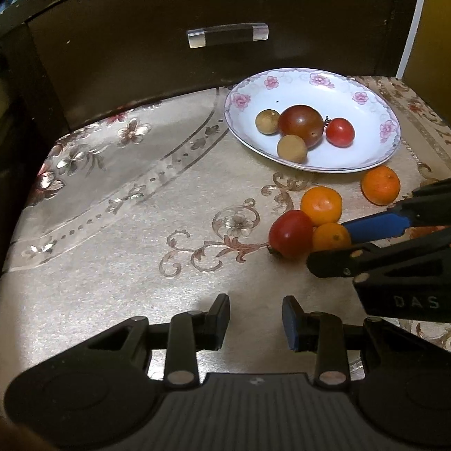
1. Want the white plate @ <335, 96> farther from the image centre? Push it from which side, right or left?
left
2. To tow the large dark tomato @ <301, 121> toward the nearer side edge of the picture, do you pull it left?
no
